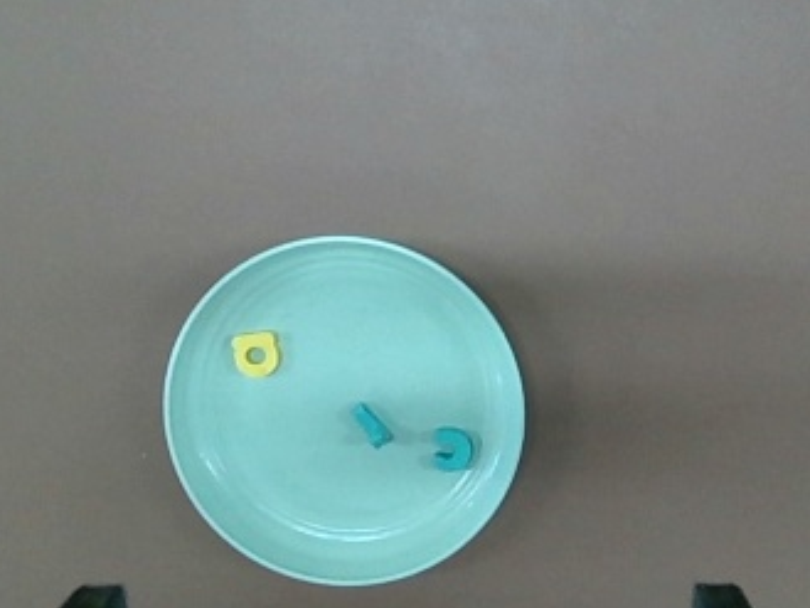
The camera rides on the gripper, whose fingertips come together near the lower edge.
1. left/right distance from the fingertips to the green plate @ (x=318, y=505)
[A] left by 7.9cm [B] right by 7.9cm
A
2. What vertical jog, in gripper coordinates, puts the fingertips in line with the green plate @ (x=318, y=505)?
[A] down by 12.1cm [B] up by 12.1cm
A
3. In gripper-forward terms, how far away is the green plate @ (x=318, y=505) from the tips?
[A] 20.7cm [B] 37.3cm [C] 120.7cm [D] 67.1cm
B
